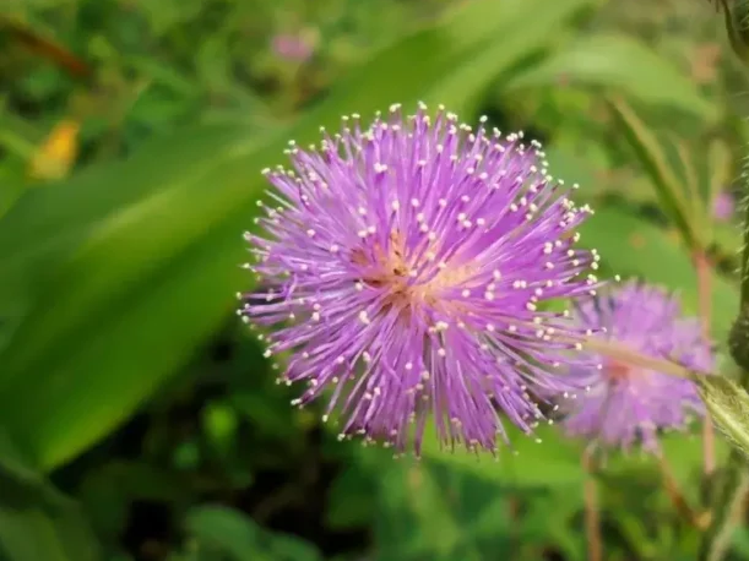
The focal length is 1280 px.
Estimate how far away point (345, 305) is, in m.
0.084
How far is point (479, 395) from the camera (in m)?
0.083
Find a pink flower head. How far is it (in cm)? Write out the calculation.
Pixel: (422, 278)
Endpoints: (267, 170), (574, 391)
Size in the image = sqrt((574 - 267)**2 + (391 - 170)**2) = 378 px
Physical size ~ 2.5 cm
Depth = focal length * physical size / size in the image = 1280 * 2.5 / 378 = 8.5 cm
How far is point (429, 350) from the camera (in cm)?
8.5
